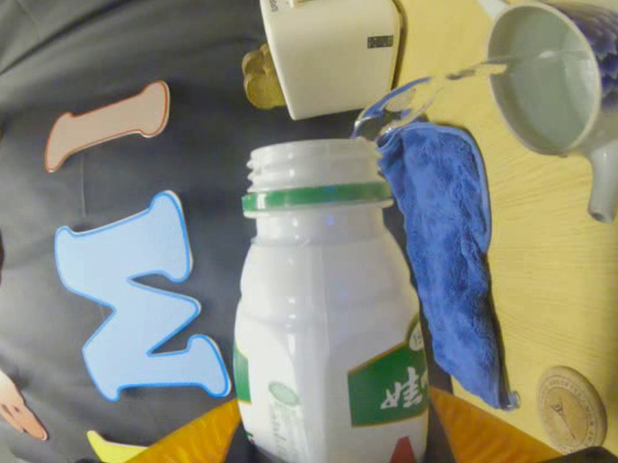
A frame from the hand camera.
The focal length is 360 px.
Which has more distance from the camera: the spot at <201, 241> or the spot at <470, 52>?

The spot at <201, 241>.

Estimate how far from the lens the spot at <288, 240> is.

85 millimeters.

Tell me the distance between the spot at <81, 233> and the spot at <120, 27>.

644 millimeters.

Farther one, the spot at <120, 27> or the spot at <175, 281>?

The spot at <120, 27>.

